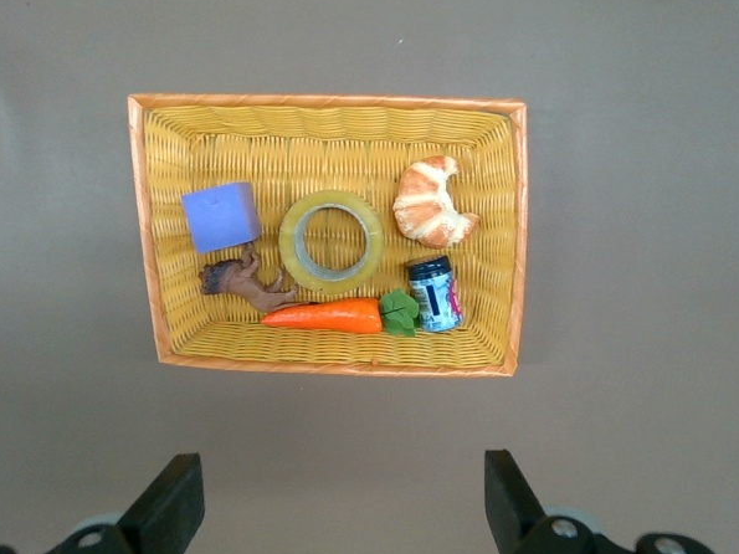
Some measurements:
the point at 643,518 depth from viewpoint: 0.589 m
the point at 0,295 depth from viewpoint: 0.584 m
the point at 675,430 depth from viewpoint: 0.569 m
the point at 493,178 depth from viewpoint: 0.502 m
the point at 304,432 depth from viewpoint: 0.588 m
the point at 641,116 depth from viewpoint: 0.515 m
